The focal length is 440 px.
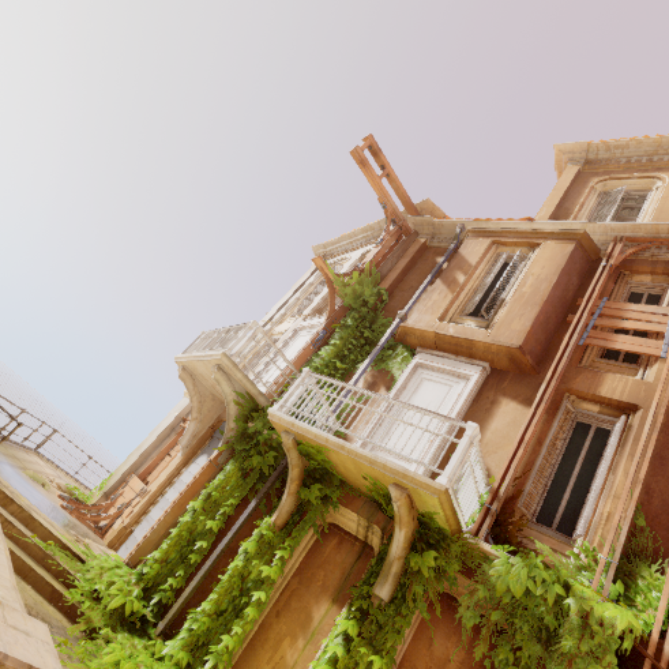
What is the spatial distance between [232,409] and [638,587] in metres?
7.75

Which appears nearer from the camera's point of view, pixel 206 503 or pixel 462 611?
pixel 462 611

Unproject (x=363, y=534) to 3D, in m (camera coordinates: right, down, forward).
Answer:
(0.49, 3.59, 7.75)

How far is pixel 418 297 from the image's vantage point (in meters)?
12.0

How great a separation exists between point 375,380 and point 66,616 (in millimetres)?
7404

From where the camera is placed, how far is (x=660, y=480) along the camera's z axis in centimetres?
708

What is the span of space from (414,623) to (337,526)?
208 centimetres

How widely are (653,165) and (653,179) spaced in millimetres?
488

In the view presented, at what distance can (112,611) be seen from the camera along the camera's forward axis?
7.01 metres

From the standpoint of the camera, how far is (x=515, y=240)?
11685 mm

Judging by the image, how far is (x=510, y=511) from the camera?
7.47 metres

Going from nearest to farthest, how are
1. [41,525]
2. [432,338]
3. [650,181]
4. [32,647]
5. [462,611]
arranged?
1. [32,647]
2. [462,611]
3. [41,525]
4. [432,338]
5. [650,181]

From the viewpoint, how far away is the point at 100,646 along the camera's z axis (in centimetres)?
630

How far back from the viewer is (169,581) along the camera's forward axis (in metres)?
7.87

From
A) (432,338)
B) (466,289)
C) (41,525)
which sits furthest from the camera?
(466,289)

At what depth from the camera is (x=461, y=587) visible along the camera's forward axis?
663 cm

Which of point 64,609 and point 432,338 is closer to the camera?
point 64,609

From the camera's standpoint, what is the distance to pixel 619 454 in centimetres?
765

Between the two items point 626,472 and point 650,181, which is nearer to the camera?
point 626,472

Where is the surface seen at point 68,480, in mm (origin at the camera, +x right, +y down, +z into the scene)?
(-9926, 5447, 15415)

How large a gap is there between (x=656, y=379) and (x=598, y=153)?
8268 millimetres

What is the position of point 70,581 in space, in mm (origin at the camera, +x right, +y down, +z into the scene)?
(-4575, 4265, 7097)

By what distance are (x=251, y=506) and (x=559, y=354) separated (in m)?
6.80
